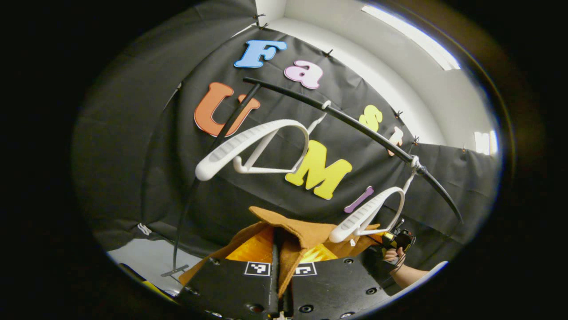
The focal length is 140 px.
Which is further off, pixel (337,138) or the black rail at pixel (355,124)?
I think pixel (337,138).

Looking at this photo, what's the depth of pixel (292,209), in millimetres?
Roughly 705 mm.

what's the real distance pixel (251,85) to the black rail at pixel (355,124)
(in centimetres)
About 54.0 cm.

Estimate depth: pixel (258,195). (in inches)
Pixel (258,195) sits about 25.8 in away.

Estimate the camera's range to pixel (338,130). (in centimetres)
67.0 cm from the camera.

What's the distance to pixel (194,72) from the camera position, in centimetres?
42.9 cm, roughly.

